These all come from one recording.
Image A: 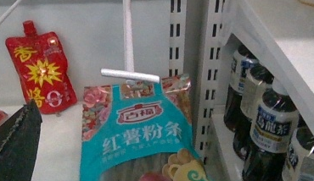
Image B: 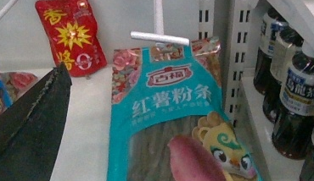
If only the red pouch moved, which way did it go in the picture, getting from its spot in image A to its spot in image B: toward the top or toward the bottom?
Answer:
Toward the top
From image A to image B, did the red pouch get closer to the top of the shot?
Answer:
Yes
